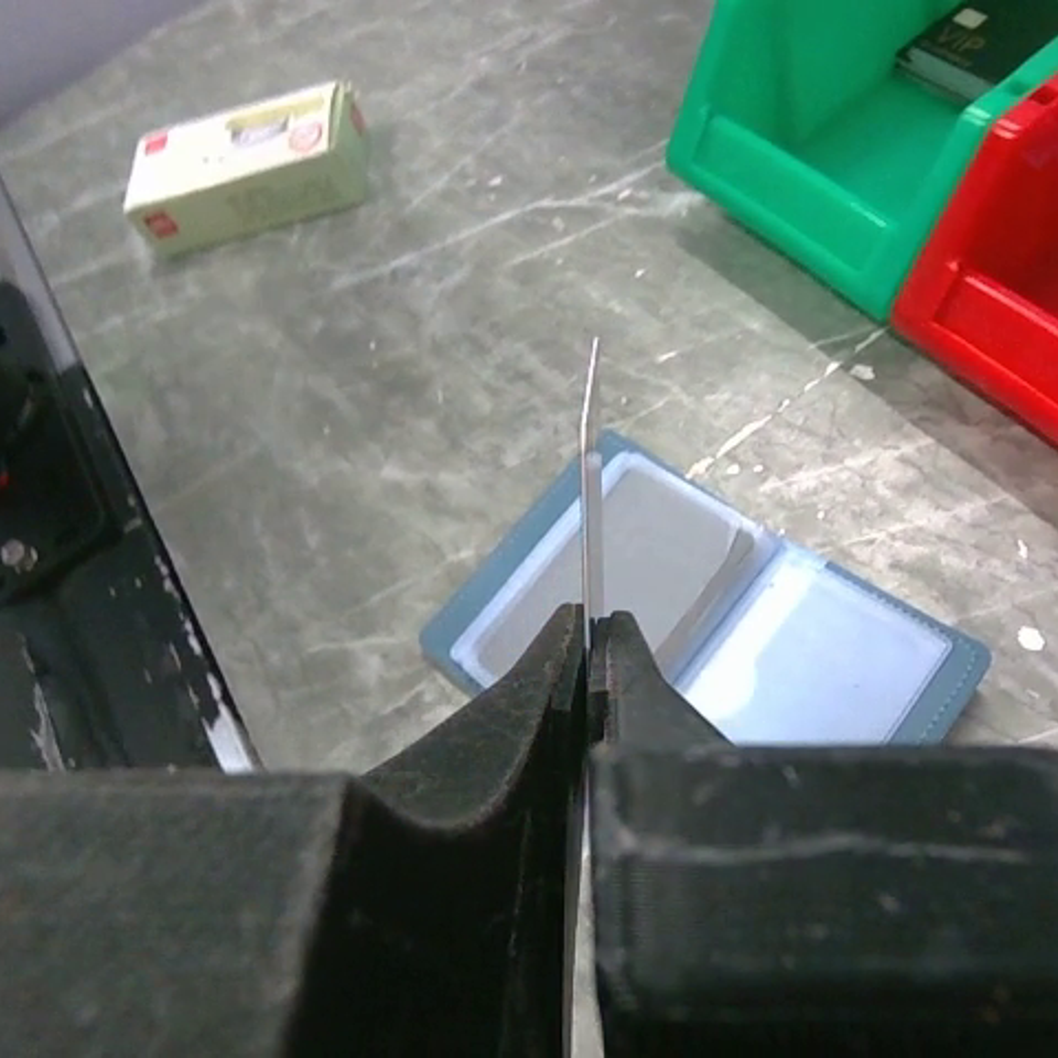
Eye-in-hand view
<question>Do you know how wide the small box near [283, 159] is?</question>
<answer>Close to 6.1 cm.</answer>
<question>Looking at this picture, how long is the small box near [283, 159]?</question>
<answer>Around 11.9 cm, longest side.</answer>
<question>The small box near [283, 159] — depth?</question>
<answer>I'd say 40.2 cm.</answer>
